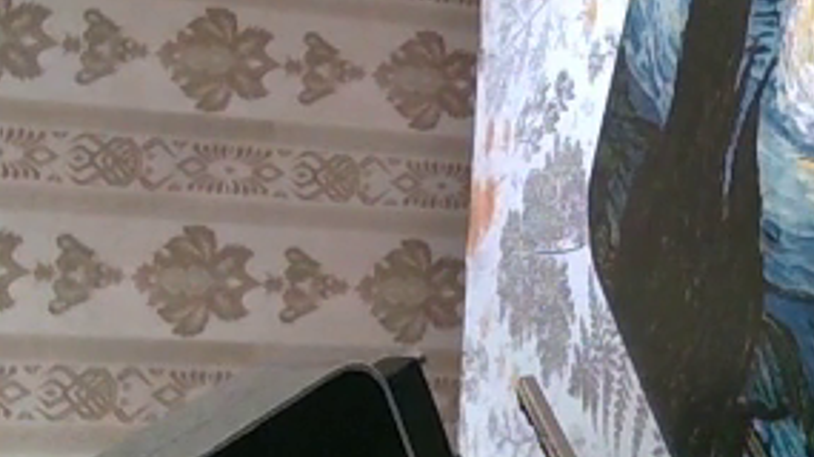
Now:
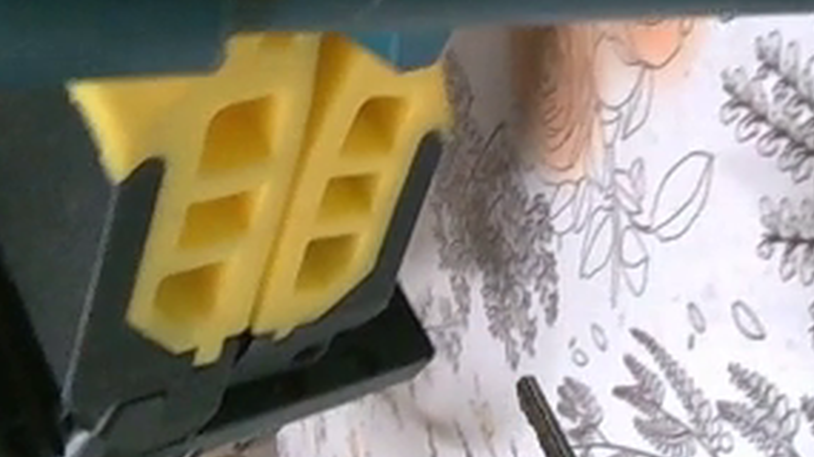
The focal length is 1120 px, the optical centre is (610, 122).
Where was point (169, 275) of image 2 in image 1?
out of view
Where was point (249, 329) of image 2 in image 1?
out of view
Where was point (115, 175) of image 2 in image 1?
out of view
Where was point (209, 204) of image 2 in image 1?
out of view
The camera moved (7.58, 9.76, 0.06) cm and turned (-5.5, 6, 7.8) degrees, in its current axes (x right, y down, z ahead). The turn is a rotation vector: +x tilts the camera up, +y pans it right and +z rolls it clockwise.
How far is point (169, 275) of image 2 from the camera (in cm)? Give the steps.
In image 1: out of view, so can't triangulate
Depth by eye ≈ 14.6 cm
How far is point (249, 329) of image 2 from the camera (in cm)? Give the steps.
In image 1: out of view, so can't triangulate
Depth by eye ≈ 16.1 cm
